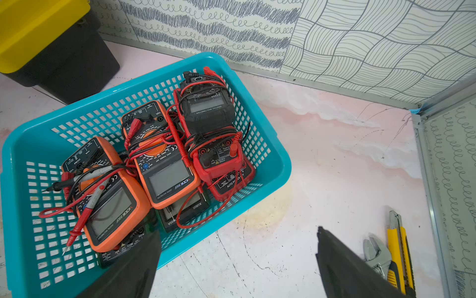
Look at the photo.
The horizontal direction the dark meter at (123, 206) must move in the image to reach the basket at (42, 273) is left.
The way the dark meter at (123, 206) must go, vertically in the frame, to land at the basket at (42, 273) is down.
